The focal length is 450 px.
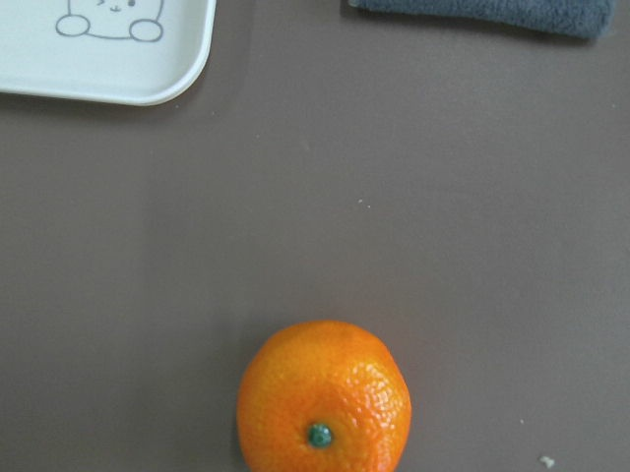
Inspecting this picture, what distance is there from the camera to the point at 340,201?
0.734 ft

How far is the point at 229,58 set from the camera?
9.14 inches

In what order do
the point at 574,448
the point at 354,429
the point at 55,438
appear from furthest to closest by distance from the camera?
the point at 55,438, the point at 574,448, the point at 354,429

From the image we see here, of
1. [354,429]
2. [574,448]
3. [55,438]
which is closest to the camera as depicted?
[354,429]

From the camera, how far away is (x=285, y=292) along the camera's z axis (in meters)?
0.225

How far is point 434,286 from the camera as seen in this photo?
218 millimetres

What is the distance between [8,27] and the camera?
0.240 m

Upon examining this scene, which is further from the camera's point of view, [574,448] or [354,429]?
[574,448]

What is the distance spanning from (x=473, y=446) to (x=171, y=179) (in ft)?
0.645

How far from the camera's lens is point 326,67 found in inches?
8.95

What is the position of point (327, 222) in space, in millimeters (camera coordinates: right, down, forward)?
(5, -6, 224)

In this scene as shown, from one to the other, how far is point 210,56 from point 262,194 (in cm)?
7.6

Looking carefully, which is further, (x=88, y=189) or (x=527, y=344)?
(x=88, y=189)

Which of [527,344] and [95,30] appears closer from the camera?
[527,344]

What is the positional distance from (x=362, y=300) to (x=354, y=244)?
0.027m

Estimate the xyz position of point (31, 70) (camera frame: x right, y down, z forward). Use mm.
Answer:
(-150, -86, 238)

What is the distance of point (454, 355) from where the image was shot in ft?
0.708

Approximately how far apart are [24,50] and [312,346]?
21.7 cm

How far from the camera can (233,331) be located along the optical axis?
22.7 cm

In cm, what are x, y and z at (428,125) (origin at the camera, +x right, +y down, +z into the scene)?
(5.5, -5.3, 22.1)

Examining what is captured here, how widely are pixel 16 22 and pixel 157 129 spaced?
0.320 ft

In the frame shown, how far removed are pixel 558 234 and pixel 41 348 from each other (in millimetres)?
264

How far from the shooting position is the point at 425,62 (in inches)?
8.76
